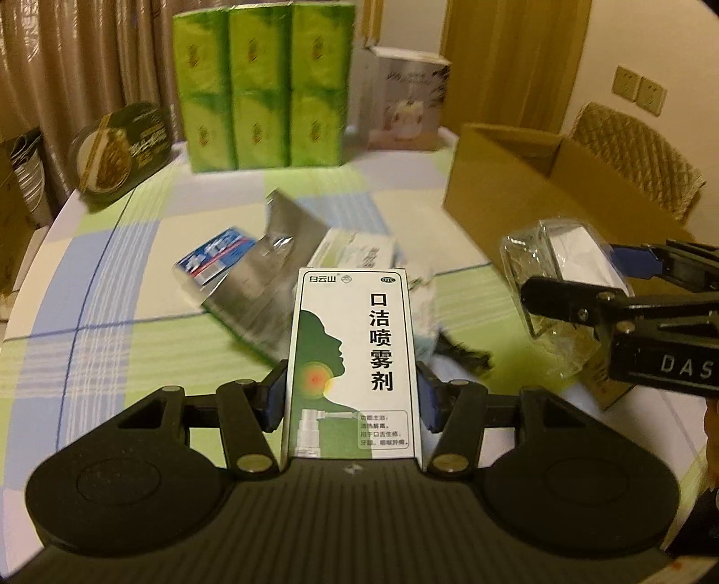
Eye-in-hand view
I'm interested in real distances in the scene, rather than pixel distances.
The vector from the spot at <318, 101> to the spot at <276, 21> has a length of 13.8 centimeters.
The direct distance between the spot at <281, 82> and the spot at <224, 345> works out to 35.7 centimeters.
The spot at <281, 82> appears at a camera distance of 39.8 centimeters.
